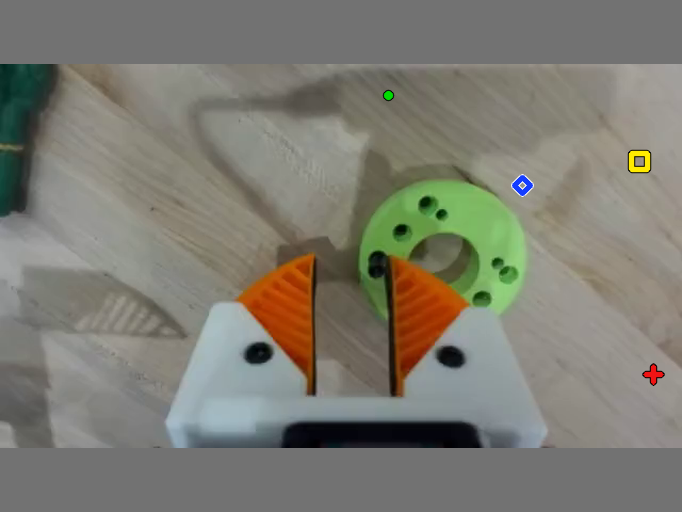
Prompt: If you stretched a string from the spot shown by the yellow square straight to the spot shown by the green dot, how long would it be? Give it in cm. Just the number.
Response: 13.9

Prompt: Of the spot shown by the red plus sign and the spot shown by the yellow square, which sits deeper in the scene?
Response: spot shown by the red plus sign

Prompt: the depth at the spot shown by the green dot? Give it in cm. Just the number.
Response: 20.3

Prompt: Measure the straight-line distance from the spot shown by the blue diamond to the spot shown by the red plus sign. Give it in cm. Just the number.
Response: 15.3

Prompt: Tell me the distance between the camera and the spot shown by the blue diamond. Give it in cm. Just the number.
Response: 21.4

